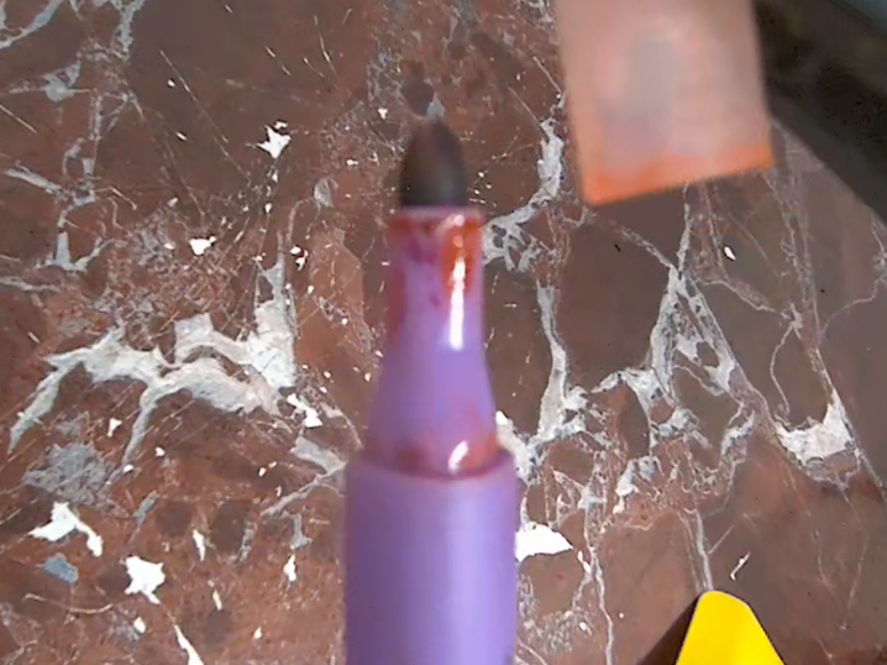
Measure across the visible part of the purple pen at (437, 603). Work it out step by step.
Actual span ≈ 1.4 cm
Opposite edges: (345, 602), (517, 604)
Span in pixels = √((517 − 345)² + (604 − 602)²) = 172 px
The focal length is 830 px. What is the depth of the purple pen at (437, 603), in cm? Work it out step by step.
Distance from the camera = focal length × actual span ÷ span in pixels = 830 × 1.4 ÷ 172 = 6.8 cm
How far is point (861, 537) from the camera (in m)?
0.39
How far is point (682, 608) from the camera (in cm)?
31.5
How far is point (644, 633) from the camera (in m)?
0.30
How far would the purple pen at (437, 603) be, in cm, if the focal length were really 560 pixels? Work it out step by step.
Distance from the camera = focal length × actual span ÷ span in pixels = 560 × 1.4 ÷ 172 = 4.6 cm
